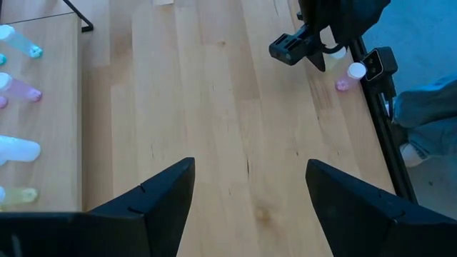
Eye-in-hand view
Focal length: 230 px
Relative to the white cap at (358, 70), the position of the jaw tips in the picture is lower.
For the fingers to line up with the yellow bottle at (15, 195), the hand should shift 13.1 inches left.
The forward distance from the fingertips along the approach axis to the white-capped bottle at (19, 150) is 8.6 inches.
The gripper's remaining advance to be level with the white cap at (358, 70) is 11.2 inches.
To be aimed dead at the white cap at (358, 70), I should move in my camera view up.
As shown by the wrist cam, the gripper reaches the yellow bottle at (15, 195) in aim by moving down.
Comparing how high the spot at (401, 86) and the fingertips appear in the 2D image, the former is higher.
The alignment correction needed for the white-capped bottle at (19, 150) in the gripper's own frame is 13.1 inches left and 3.6 inches down.
